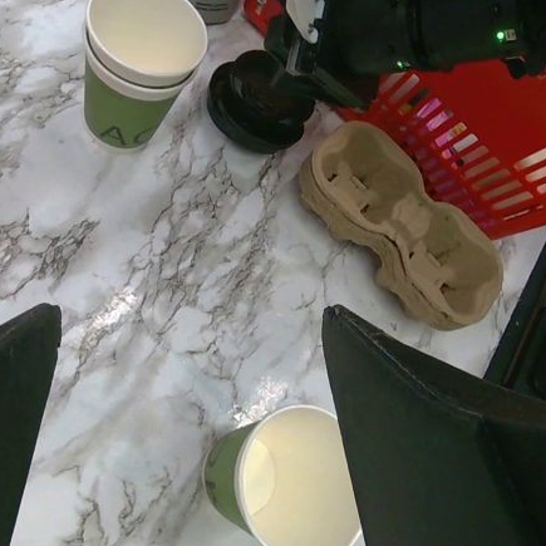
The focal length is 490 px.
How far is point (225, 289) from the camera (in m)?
0.439
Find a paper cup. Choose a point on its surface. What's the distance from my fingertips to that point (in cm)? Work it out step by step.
Where the fingertips would meet: at (189, 317), depth ~ 14.9 cm
Paper cup: at (147, 30), depth ~ 35.5 cm
Forward = object depth - fingertip depth = 35.5 - 14.9 = 20.6 cm
Right of the fingertips ~ -3.9 cm
Down from the fingertips ~ -18.2 cm
Distance = sqrt(forward**2 + right**2 + down**2) = sqrt(20.6**2 + (-3.9)**2 + (-18.2)**2) = 27.8 cm
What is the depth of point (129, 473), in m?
0.360
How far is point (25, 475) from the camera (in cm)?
12.4
